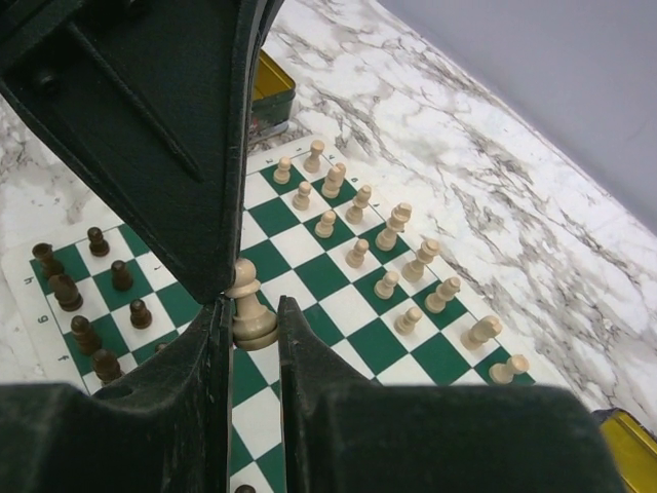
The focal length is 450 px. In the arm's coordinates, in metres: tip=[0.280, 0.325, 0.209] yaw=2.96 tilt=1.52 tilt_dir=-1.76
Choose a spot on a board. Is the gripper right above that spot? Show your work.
Board: at (304, 271)
Going straight down, the gripper lands at: (256, 305)
Gap right in the picture ≈ 0.059 m
Gap up in the picture ≈ 0.143 m
Picture right, in the arm's axes = (cos(yaw), sin(yaw)) = (cos(2.96), sin(2.96)) = (-0.984, 0.181)
Picture up, in the arm's axes = (-sin(yaw), cos(yaw)) = (-0.181, -0.984)
Move = gap right × picture right + gap up × picture up = 0.059 × (-0.984, 0.181) + 0.143 × (-0.181, -0.984) = (-0.084, -0.130) m
Goal = tip + move = (0.280, 0.325) + (-0.084, -0.130) = (0.196, 0.195) m
Length of the move = √((-0.084)² + (-0.130)²) = 0.155 m
Lined up (within 0.02 m)? 0.155 ≥ 0.02, so no
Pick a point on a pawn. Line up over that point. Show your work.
Pawn: at (383, 290)
Going straight down, the gripper lands at: (256, 305)
Gap right in the picture ≈ 0.125 m
Gap up in the picture ≈ 0.126 m
Picture right, in the arm's axes = (cos(yaw), sin(yaw)) = (cos(2.96), sin(2.96)) = (-0.984, 0.181)
Picture up, in the arm's axes = (-sin(yaw), cos(yaw)) = (-0.181, -0.984)
Move = gap right × picture right + gap up × picture up = 0.125 × (-0.984, 0.181) + 0.126 × (-0.181, -0.984) = (-0.146, -0.101) m
Goal = tip + move = (0.280, 0.325) + (-0.146, -0.101) = (0.134, 0.224) m
Length of the move = √((-0.146)² + (-0.101)²) = 0.178 m
Lined up to begin with (within 0.02 m)? 0.178 ≥ 0.02, so no
